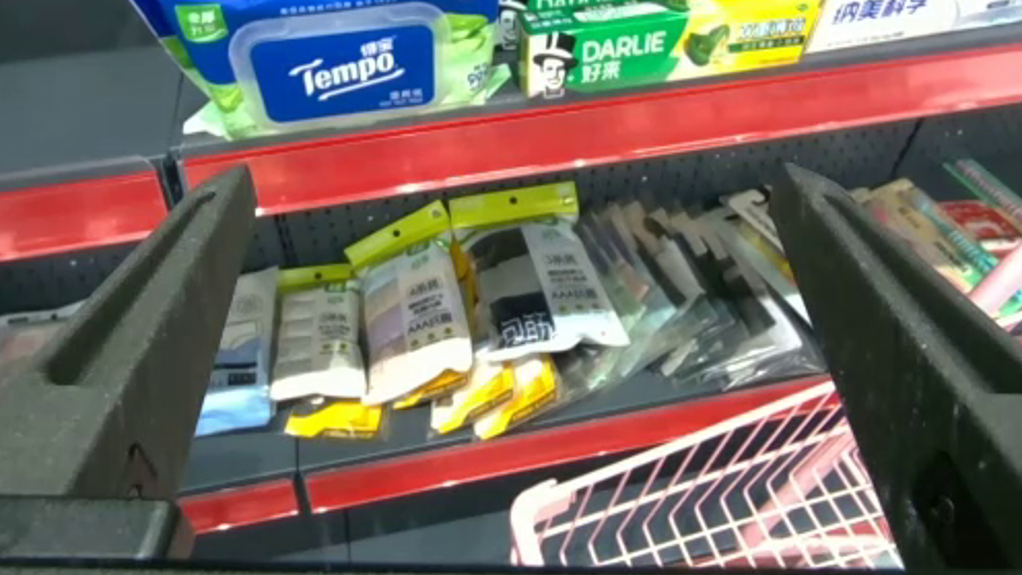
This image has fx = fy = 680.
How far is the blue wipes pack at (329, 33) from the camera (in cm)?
37.6
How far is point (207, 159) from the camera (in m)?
0.404
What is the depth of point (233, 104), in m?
0.384
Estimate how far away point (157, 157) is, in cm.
40.9
